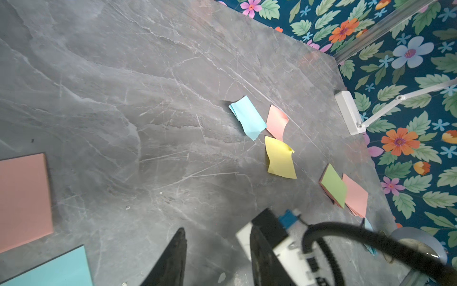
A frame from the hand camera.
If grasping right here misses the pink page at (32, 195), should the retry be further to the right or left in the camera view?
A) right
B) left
B)
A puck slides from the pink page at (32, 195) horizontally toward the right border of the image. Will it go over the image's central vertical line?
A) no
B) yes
B)
